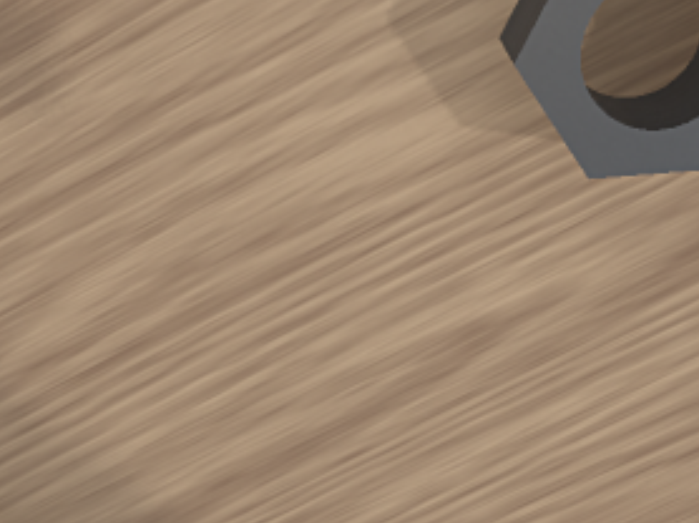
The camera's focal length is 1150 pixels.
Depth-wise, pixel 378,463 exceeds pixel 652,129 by 4.7cm.
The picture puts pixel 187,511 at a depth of 22.9cm.
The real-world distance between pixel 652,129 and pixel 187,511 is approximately 11.7cm.
